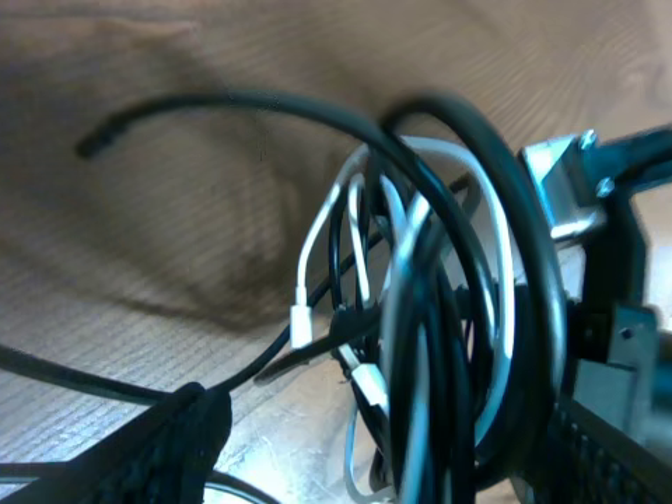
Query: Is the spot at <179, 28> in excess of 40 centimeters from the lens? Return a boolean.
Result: false
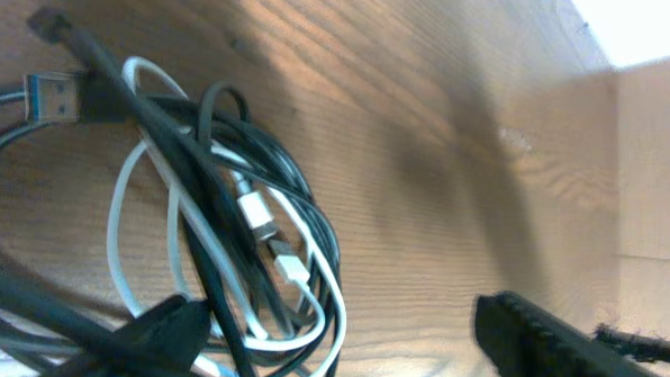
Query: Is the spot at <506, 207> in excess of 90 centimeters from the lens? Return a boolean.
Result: false
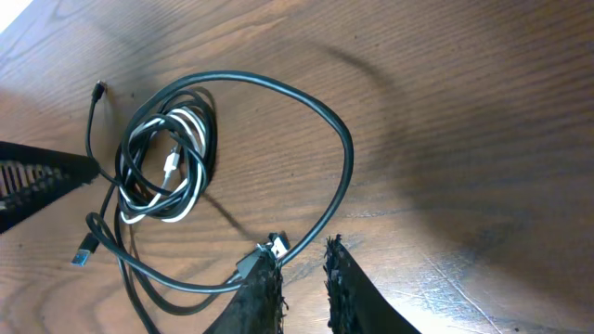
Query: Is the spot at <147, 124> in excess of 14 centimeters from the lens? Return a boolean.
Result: true
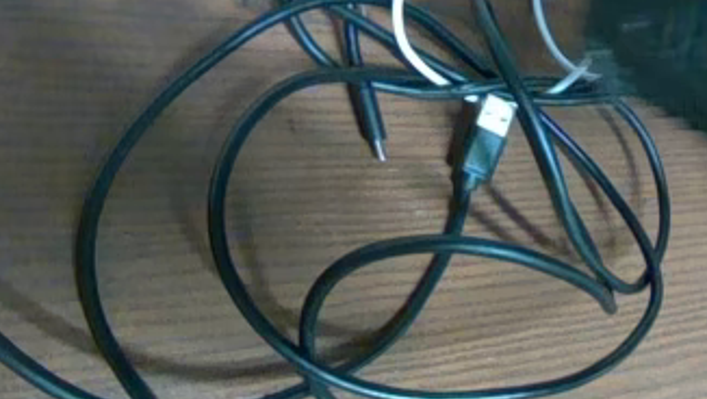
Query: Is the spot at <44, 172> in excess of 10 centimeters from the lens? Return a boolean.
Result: true
